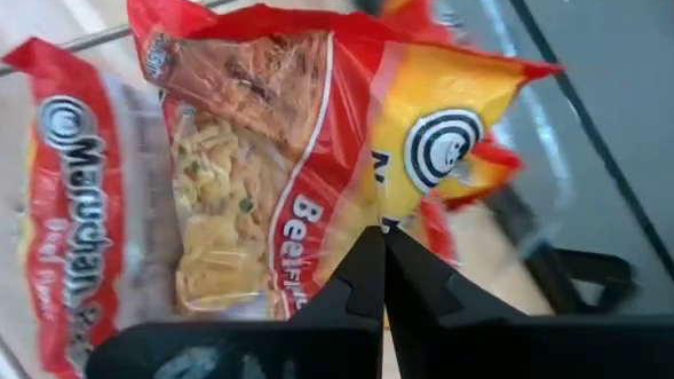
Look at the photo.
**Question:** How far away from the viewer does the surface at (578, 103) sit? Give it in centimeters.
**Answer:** About 146.1 centimeters

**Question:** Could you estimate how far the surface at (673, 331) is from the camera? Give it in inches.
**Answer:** About 1.4 inches

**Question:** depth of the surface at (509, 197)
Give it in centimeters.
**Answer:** About 30.4 centimeters

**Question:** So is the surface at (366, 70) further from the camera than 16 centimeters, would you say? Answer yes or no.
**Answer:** No

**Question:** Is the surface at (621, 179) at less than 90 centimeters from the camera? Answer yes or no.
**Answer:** No

